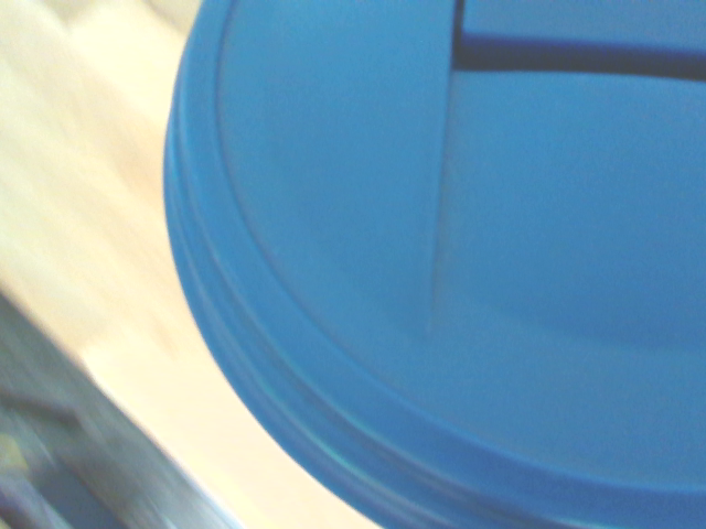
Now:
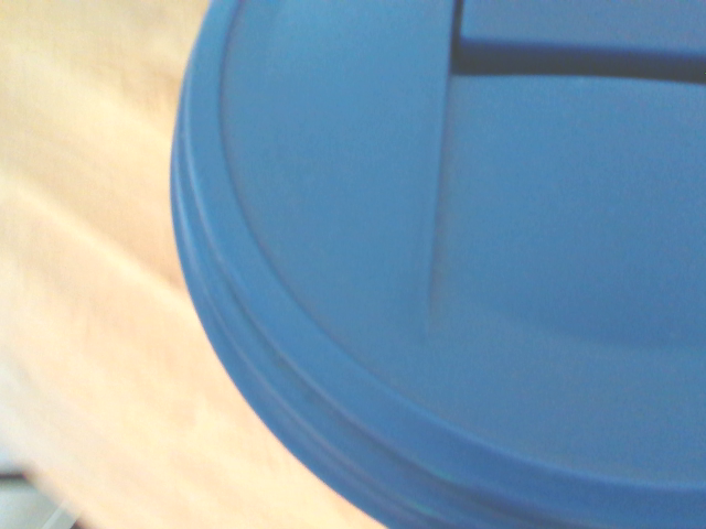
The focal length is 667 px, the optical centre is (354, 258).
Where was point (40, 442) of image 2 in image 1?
out of view
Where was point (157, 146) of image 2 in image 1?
out of view
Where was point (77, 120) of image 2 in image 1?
out of view
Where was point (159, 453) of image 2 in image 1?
out of view
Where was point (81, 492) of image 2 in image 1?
out of view
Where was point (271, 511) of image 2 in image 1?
[46, 173]
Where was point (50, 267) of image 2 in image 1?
out of view
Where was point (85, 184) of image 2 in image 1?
out of view
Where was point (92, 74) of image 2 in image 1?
out of view
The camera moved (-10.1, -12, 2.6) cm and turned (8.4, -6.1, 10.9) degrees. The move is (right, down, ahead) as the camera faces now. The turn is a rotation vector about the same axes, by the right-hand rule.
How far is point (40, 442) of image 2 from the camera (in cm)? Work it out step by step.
Match in image 1: out of view, so can't triangulate
Depth: about 47.3 cm
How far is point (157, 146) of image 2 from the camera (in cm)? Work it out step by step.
Match in image 1: out of view, so can't triangulate
Depth: about 57.1 cm
